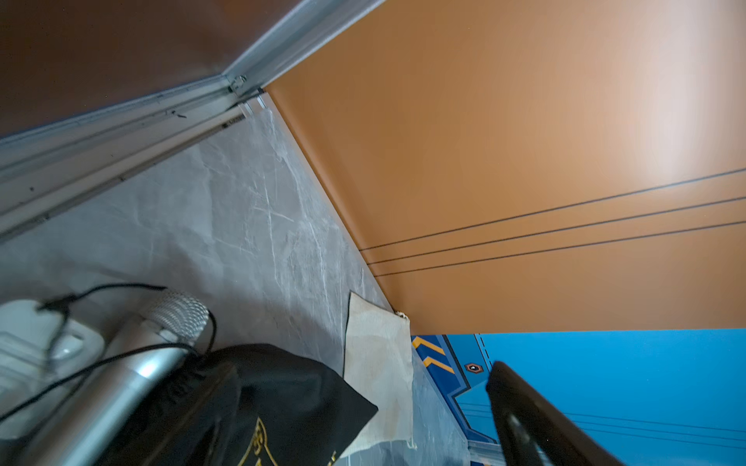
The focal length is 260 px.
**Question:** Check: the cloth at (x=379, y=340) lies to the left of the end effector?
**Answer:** nope

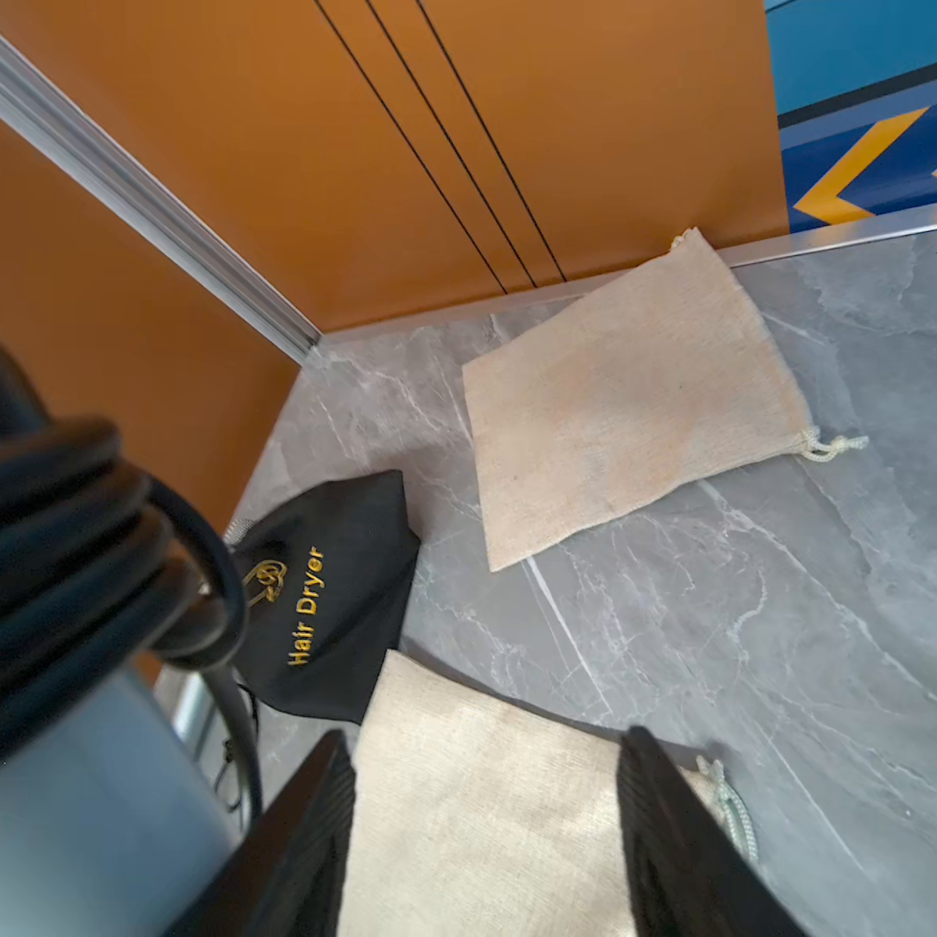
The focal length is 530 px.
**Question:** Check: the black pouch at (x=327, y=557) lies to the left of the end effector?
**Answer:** yep

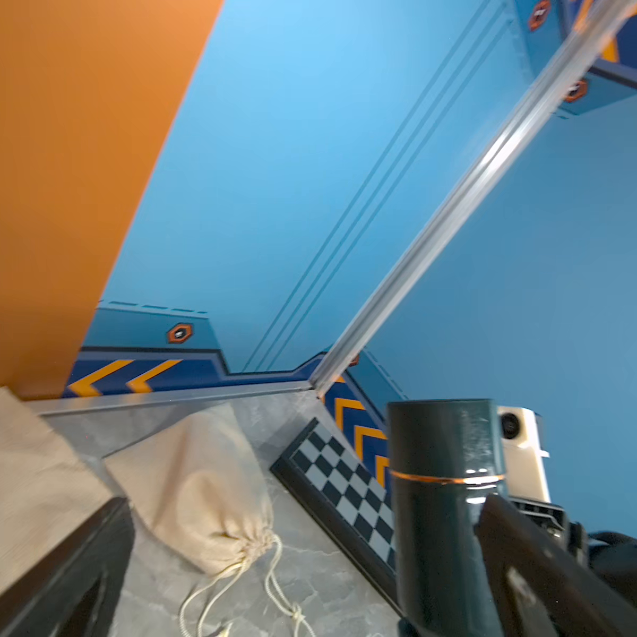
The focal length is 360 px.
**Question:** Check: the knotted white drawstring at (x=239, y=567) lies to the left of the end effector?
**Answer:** yep

